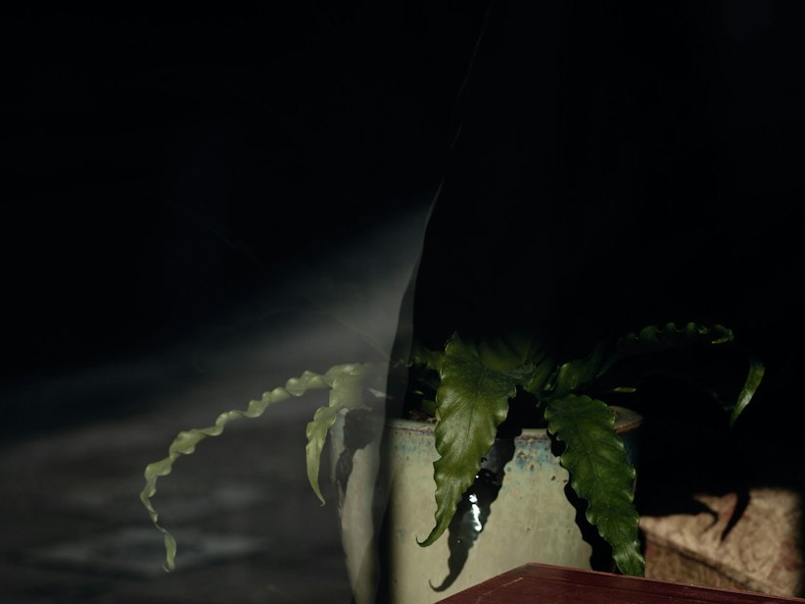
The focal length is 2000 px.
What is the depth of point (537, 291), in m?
1.151
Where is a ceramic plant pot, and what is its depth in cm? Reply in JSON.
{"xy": [472, 532], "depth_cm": 104.3}
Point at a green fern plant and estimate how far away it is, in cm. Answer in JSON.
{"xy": [484, 406], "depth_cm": 100.0}
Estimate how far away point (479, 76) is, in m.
1.144
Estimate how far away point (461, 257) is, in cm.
117.0
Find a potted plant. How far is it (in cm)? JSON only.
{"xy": [475, 460], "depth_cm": 100.0}
